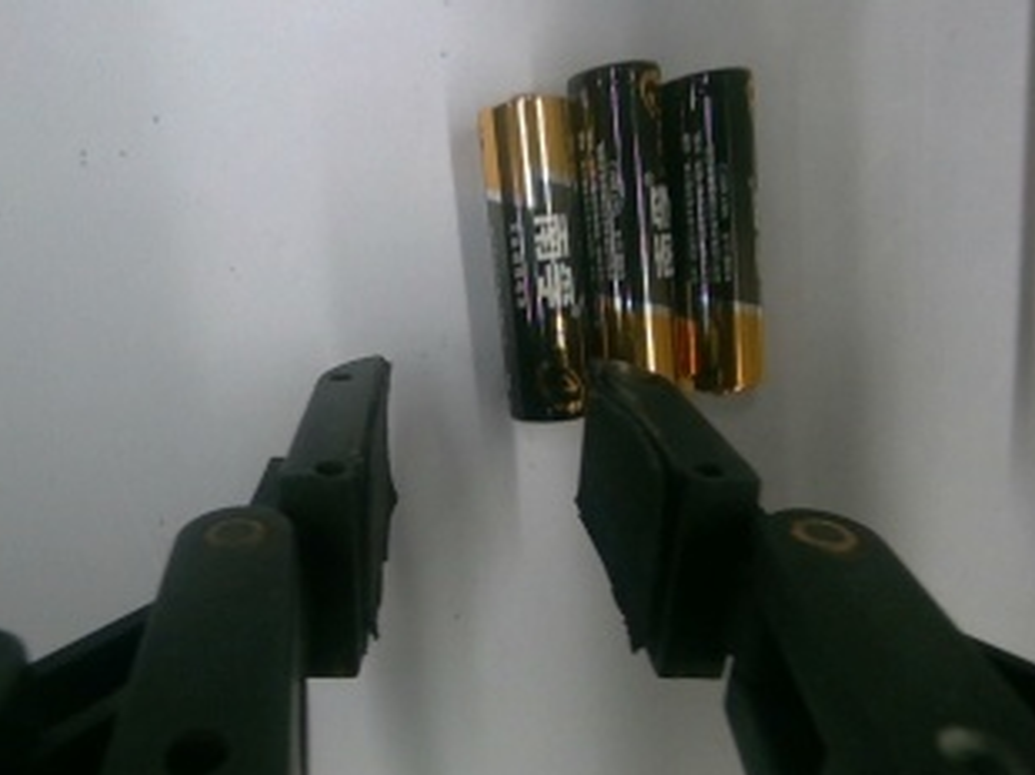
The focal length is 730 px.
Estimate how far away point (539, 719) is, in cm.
13.8
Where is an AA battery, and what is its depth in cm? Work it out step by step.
Location: (619, 158)
Endpoints: (613, 66), (636, 363)
Apparent span = √((636 - 613)² + (363 - 66)²) = 298 px
True span ≈ 4.4 cm
Distance from the camera = focal length · true span / apparent span = 730 · 4.4 / 298 = 10.8 cm
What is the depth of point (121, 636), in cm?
6.7
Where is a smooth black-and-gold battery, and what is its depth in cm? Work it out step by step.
Location: (525, 145)
Endpoints: (521, 99), (555, 418)
Apparent span = √((555 - 521)² + (418 - 99)²) = 321 px
True span ≈ 4.9 cm
Distance from the camera = focal length · true span / apparent span = 730 · 4.9 / 321 = 11.1 cm
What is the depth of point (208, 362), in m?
0.12
